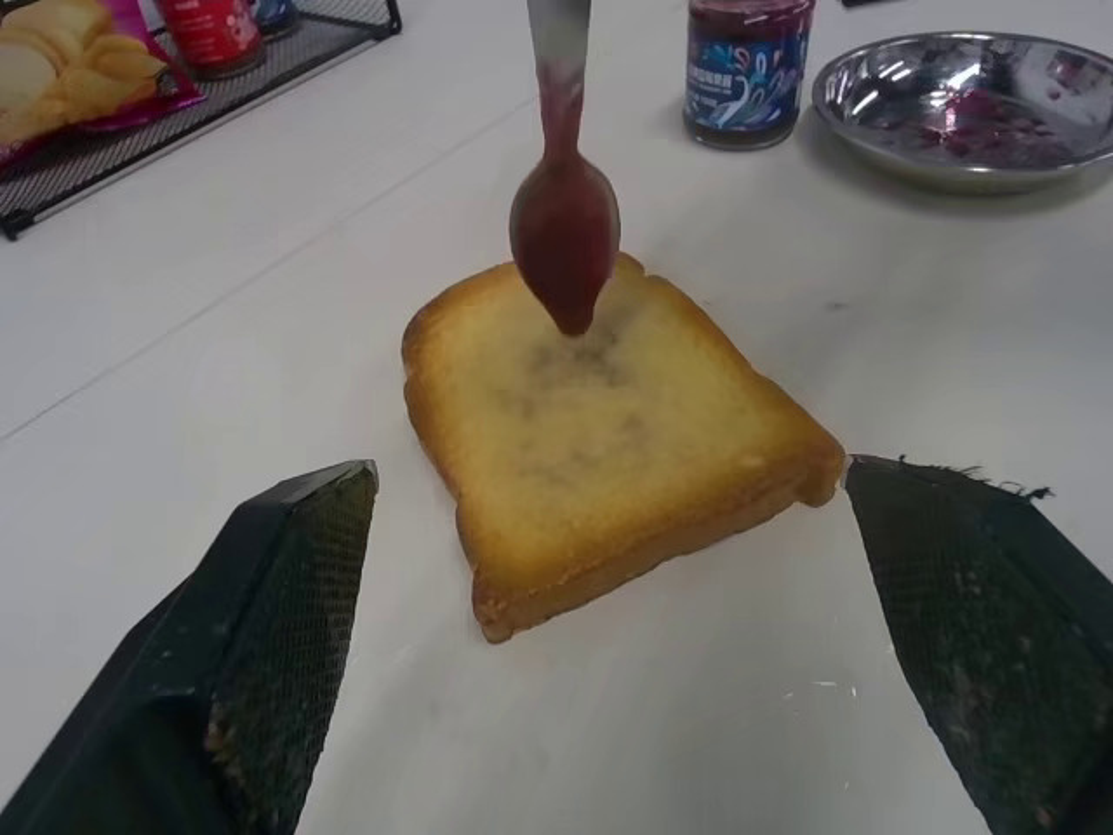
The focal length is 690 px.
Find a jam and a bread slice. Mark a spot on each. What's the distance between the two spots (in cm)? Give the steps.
Jam: pixel (748, 44), depth ≈ 30.2 cm
Bread slice: pixel (604, 453), depth ≈ 19.7 cm
Difference across the image ≈ 19.3 cm
Depth difference = 30.2 - 19.7 = 10.5 cm
Straight-line distance = sqrt(difference across the image^2 + depth difference^2) = sqrt(19.3^2 + 10.5^2) = 22.0 cm
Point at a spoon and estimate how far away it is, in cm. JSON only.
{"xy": [566, 225], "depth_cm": 16.5}
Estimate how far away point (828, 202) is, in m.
0.301
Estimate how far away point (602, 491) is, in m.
0.188
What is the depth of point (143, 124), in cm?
42.8
